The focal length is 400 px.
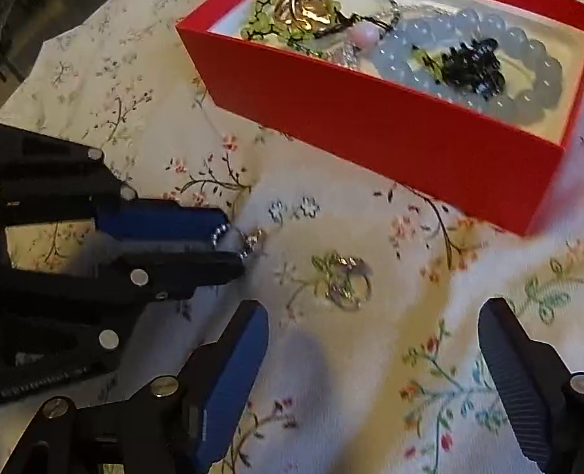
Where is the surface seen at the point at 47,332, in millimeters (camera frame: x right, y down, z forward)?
(-81, 32, 111)

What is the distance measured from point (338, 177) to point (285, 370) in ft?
0.279

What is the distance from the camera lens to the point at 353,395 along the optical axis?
0.132 meters

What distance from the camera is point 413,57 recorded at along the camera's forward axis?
146mm

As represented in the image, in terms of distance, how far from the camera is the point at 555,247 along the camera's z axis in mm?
131

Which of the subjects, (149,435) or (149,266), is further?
(149,266)

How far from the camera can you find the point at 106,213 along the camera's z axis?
156 mm

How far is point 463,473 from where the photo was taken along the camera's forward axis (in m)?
0.106

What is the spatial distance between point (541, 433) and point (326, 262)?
10.9 centimetres

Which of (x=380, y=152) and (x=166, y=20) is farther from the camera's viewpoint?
(x=166, y=20)

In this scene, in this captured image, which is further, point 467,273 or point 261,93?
point 261,93

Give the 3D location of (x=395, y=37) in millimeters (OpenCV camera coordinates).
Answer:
(40, -83, 148)

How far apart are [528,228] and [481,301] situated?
0.111ft

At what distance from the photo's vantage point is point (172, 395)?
0.266 ft

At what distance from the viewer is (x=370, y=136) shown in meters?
0.150

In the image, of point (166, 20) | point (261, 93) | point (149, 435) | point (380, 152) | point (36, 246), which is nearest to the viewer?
point (149, 435)

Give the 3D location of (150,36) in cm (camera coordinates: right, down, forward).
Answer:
(-12.9, -16.5, 30.0)

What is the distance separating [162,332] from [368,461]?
0.097 meters

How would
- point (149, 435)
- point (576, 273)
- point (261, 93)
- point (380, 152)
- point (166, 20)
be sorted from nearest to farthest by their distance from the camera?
1. point (149, 435)
2. point (576, 273)
3. point (380, 152)
4. point (261, 93)
5. point (166, 20)

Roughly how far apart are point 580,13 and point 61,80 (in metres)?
0.410

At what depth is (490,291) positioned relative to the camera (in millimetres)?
134

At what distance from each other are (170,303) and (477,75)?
0.156 meters

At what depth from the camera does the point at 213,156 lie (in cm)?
20.1
